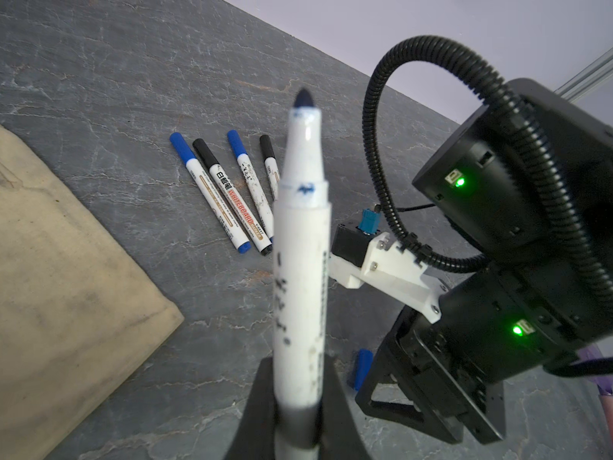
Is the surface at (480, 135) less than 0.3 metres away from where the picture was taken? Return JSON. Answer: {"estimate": true}
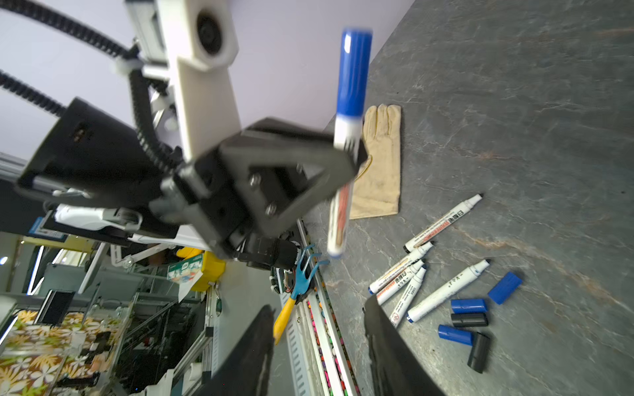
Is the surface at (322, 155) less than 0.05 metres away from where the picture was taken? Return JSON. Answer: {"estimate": false}
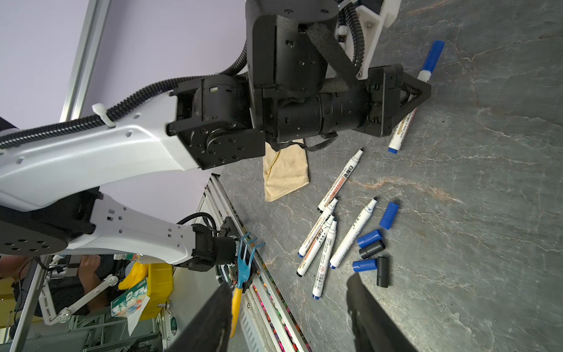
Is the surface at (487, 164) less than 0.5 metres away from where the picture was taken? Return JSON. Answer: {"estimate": true}
